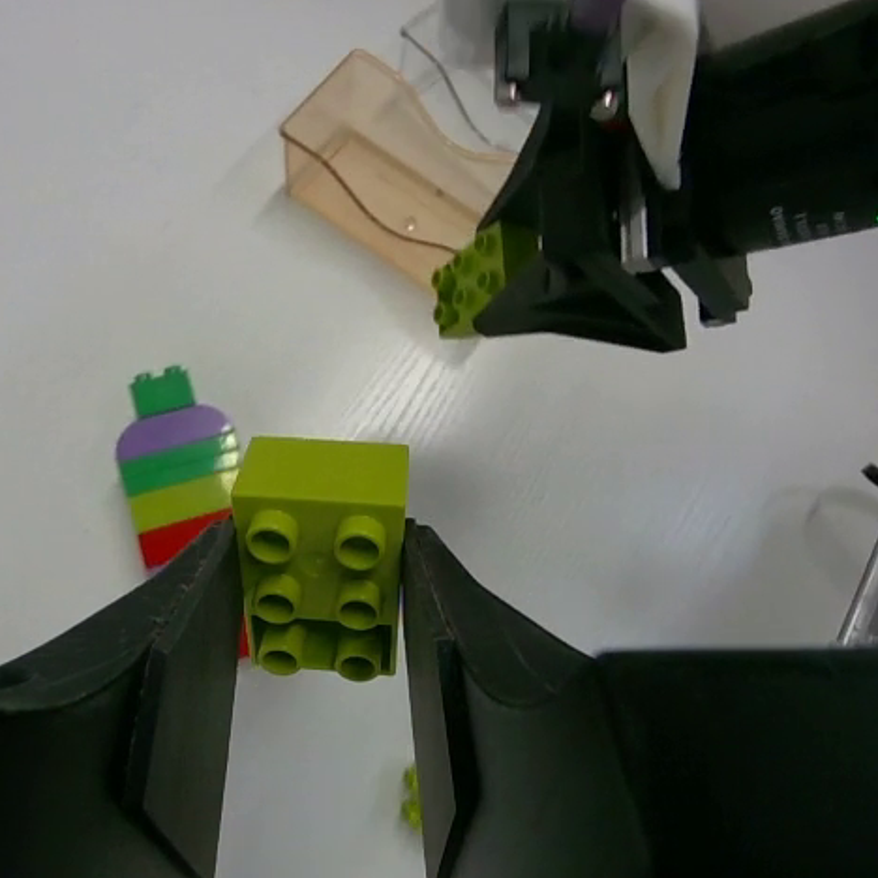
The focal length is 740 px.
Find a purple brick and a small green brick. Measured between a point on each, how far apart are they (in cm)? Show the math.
Purple brick: at (181, 426), depth ≈ 38.7 cm
Small green brick: at (164, 393), depth ≈ 39.1 cm
Gap in the image plane ≈ 2.1 cm
Depth gap = 39.1 - 38.7 = 0.4 cm
Straight-line distance = sqrt(gap in the image plane^2 + depth gap^2) = sqrt(2.1^2 + 0.4^2) = 2.1 cm
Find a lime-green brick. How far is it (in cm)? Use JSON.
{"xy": [317, 505], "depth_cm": 13.3}
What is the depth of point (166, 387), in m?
0.391
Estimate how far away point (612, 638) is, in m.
0.425
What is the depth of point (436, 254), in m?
0.482
